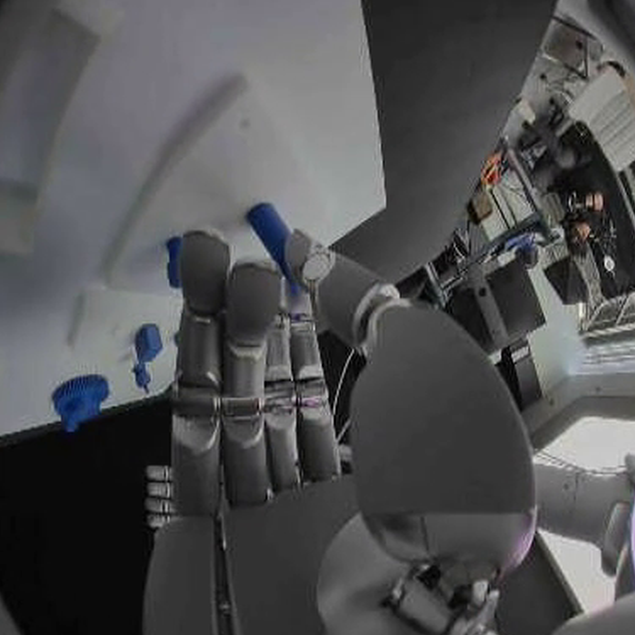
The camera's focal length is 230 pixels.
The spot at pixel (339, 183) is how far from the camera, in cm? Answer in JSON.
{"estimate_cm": 15}
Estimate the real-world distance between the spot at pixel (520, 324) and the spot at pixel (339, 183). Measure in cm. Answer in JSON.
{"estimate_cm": 113}
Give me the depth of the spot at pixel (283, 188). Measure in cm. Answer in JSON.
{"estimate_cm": 13}
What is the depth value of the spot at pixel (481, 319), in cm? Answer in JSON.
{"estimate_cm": 95}
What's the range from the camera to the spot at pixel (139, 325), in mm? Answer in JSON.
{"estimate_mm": 149}
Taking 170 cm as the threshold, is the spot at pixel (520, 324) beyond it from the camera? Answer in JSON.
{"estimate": false}
